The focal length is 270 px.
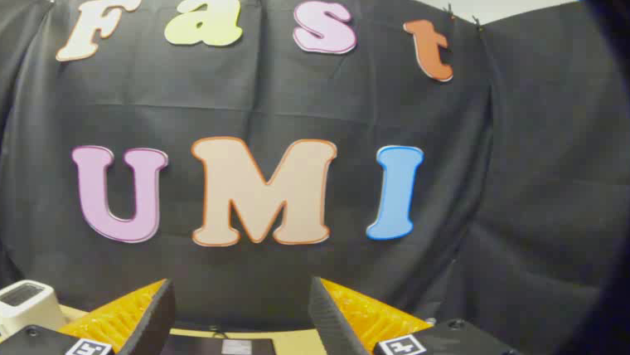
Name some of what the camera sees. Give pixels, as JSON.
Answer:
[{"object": "white boxy appliance", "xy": [23, 306]}]

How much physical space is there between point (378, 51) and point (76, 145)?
92.8 cm

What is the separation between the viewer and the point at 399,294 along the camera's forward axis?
79.7 centimetres

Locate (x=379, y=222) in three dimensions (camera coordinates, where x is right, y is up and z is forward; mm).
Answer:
(185, -142, 743)

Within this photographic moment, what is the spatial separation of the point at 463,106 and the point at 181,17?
0.959 m

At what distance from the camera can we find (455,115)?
0.813m

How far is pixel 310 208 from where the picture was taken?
0.681 m

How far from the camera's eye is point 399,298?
2.623 feet

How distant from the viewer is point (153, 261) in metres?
0.584

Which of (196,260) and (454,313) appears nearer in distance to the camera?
(196,260)

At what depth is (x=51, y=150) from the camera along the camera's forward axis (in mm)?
491

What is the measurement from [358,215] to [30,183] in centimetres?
98.0

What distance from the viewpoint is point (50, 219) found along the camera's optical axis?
491mm

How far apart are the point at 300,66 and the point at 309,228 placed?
1.584 ft

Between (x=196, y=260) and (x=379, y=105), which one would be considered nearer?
(x=196, y=260)

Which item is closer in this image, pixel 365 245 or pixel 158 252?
pixel 158 252

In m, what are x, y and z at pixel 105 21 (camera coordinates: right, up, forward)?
(-0.609, 0.583, 0.519)

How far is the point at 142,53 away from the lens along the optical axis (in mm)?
559
